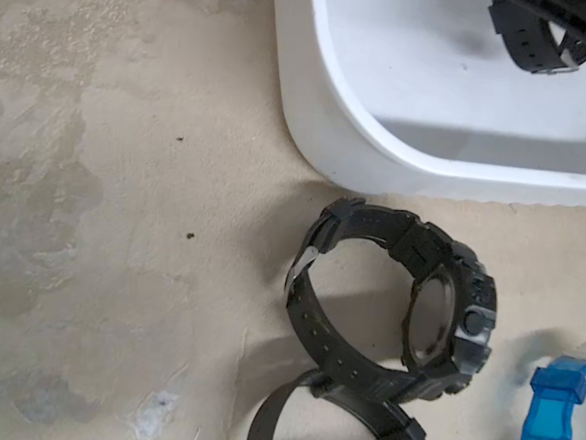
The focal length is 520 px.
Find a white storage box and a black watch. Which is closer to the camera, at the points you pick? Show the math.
White storage box: pixel (416, 112), depth ~ 26.1 cm
Black watch: pixel (447, 346), depth ~ 18.8 cm
Depths: 18.8 < 26.1
Closer to the camera: black watch
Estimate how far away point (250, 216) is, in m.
0.22
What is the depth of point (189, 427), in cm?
19.2
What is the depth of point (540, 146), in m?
0.29
